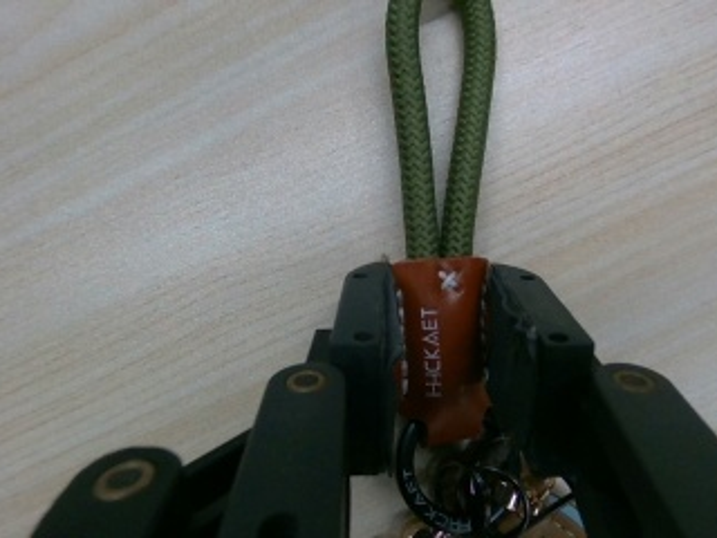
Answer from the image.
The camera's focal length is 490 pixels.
Between the spot at pixel (x=525, y=391) and the spot at pixel (x=110, y=297), which is nearer the lens? Answer in a sentence.
Answer:
Out of the spot at pixel (x=110, y=297) and the spot at pixel (x=525, y=391), closest to the camera is the spot at pixel (x=525, y=391).
For the spot at pixel (x=236, y=232) and the spot at pixel (x=594, y=359), which is farther from the camera? Answer in a sentence.
Answer:
Depth comparison of the spot at pixel (x=236, y=232) and the spot at pixel (x=594, y=359): the farther is the spot at pixel (x=236, y=232).
Please tell me the depth of the spot at pixel (x=86, y=180) as seen from the camera. (Unit: centimetres) Answer in a sentence.
Answer:
The z-distance from the camera to the spot at pixel (x=86, y=180) is 13.9 cm.
I need the actual distance from the spot at pixel (x=110, y=297) to the spot at pixel (x=525, y=391), not the on-screen one. (Unit: centimetres) Answer in a sentence.
Answer:
The vector from the spot at pixel (x=110, y=297) to the spot at pixel (x=525, y=391) has a length of 11.3 cm.
Need depth of the spot at pixel (x=384, y=93) from the camera. (Unit: centimetres) Answer in a sentence.
Answer:
Along the camera's viewing axis, the spot at pixel (x=384, y=93) is 13.4 cm out.
Distance, the spot at pixel (x=364, y=119) to the spot at pixel (x=594, y=359)? (Unit: centimetres) Answer in a sentence.
Answer:
Measured in 3D, the distance from the spot at pixel (x=364, y=119) to the spot at pixel (x=594, y=359) is 9.0 cm.
